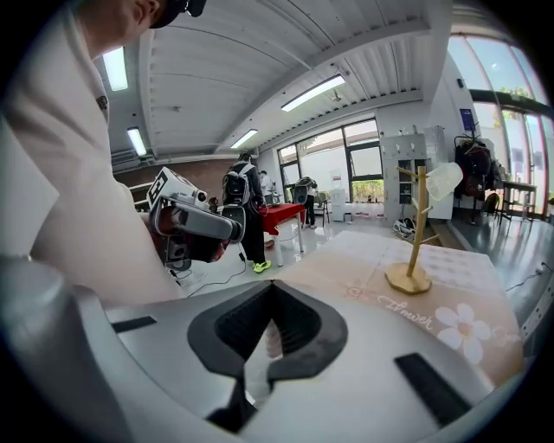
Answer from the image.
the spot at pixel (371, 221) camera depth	2.72 m.
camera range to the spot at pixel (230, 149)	4.43 m.
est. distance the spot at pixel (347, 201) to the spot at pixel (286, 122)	2.85 m.
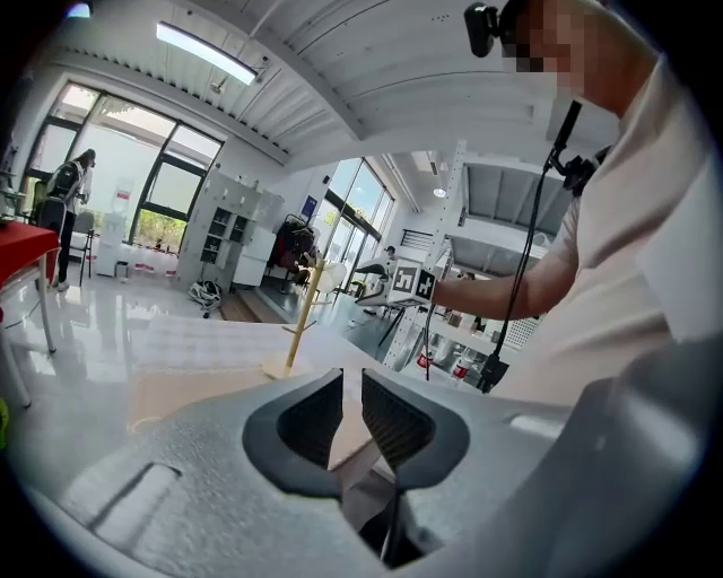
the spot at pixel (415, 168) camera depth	4.95 m.
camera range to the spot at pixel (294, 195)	3.31 m.
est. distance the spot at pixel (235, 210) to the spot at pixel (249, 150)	1.27 m.
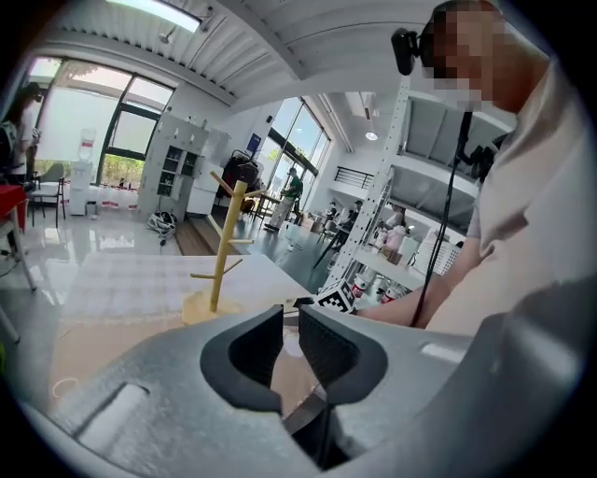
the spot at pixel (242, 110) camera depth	2.31 m.
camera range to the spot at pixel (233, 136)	2.71 m.
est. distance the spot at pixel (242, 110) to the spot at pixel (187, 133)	1.32 m.
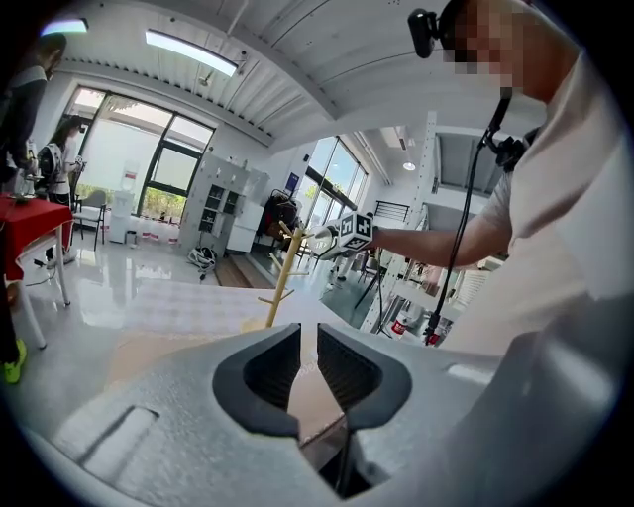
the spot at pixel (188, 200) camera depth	2.01 m.
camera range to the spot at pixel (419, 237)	0.36 m.
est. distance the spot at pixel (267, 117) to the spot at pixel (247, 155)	0.95 m.
